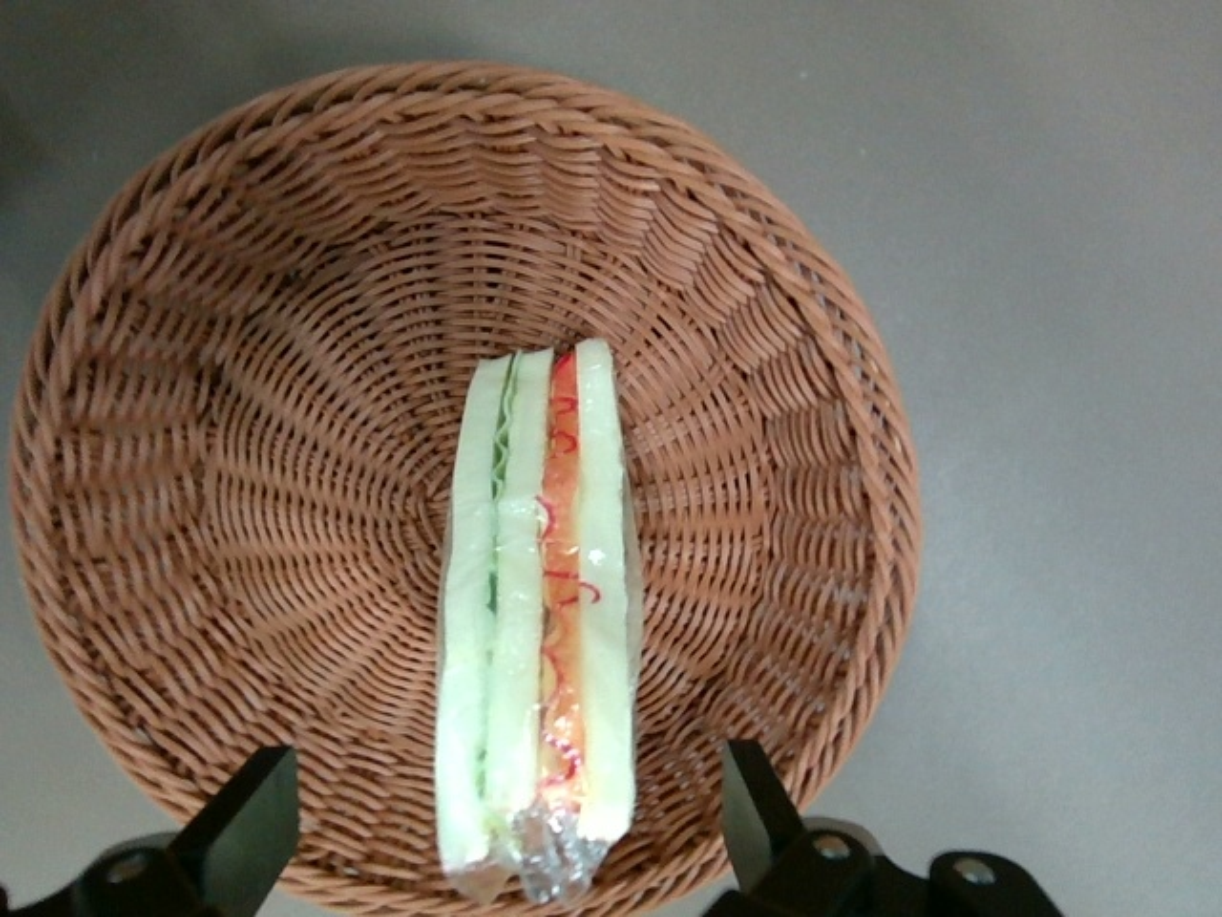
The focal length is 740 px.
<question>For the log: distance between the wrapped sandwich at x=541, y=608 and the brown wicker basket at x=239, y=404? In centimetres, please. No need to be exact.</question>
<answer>Straight line: 15 centimeters.</answer>
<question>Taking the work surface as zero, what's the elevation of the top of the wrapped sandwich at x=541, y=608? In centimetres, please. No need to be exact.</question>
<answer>It reaches 13 centimeters.</answer>
